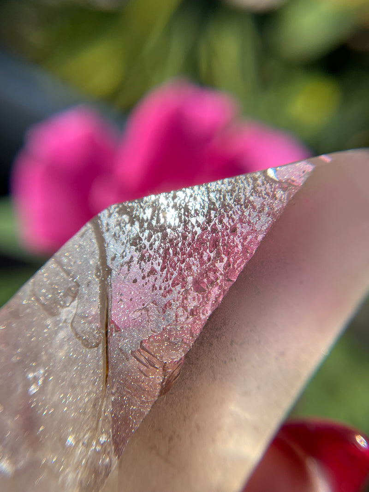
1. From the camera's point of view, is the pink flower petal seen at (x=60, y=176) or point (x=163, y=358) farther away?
The pink flower petal seen at (x=60, y=176)
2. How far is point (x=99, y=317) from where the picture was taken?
Approx. 2.8 inches
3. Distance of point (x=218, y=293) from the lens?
Approx. 2.8 inches
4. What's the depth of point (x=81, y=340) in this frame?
Approx. 2.8 inches
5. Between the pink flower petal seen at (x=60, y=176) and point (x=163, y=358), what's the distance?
Approx. 2.5 inches
